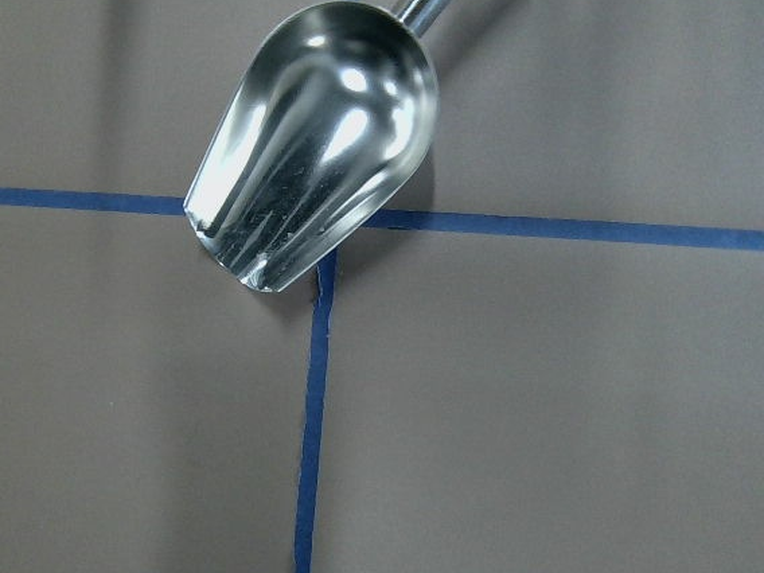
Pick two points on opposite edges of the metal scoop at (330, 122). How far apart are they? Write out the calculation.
True size: about 14.9 cm
Opposite edges: (248, 287), (386, 11)
Size in pixels = sqrt((386 - 248)^2 + (287 - 11)^2) = 309 px
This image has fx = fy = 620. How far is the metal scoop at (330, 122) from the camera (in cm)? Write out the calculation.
Distance = focal length * true size / size in pixels = 620 * 14.9 / 309 = 29.9 cm
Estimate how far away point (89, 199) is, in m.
0.350
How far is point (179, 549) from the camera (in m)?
0.335
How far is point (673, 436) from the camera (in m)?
0.310
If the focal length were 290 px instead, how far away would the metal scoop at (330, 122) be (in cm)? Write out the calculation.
Distance = focal length * true size / size in pixels = 290 * 14.9 / 309 = 14.0 cm
